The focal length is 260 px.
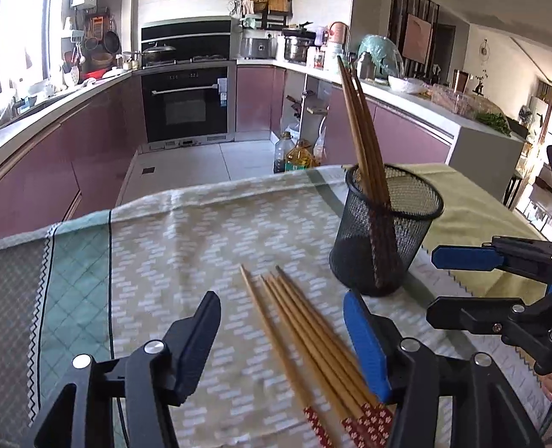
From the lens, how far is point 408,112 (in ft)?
2.571

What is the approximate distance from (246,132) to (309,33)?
3.656ft

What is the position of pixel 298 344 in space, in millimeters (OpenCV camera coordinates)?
(17, 94, 191)

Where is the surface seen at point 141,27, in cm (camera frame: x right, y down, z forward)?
(-131.0, -190.5, 175.7)

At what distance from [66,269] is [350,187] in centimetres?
30.1

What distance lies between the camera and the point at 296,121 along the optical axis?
1.923 metres

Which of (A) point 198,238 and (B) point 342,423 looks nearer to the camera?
(B) point 342,423

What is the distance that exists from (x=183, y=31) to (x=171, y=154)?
1266 mm

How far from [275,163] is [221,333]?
1750mm

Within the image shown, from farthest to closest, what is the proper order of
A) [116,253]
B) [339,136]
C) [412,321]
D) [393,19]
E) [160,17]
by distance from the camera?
[393,19]
[160,17]
[339,136]
[116,253]
[412,321]

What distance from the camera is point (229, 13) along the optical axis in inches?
79.50

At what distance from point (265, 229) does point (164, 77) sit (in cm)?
219.3

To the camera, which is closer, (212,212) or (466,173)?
(212,212)

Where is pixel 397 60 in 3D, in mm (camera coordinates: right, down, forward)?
(800, -1092, 1366)

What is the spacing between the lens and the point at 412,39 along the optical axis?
8.674ft

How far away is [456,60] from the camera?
3006mm

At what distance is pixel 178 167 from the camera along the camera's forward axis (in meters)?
1.990

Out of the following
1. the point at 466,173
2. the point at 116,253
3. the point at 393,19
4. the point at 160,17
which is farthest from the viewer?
the point at 393,19

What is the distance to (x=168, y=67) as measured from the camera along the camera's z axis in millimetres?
1795

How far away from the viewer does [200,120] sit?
219.7cm

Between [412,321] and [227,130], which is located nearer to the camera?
[412,321]

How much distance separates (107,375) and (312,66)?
83.12 inches

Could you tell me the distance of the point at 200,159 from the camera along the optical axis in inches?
82.92
